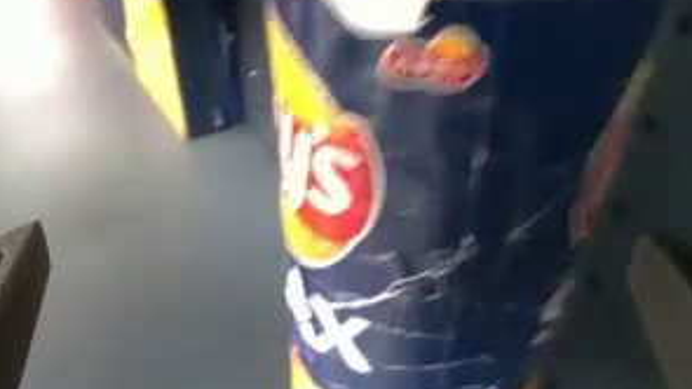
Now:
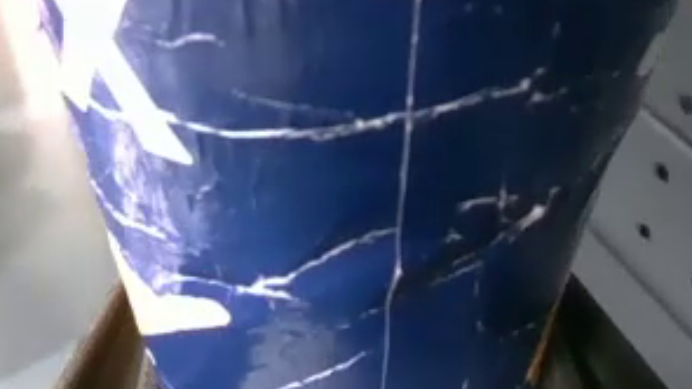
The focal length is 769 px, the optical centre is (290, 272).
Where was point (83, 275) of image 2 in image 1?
out of view
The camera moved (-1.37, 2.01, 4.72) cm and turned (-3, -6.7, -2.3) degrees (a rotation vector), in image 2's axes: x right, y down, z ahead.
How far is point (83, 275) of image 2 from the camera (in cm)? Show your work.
Same point in image 1: out of view, so can't triangulate
Depth ≈ 27.7 cm
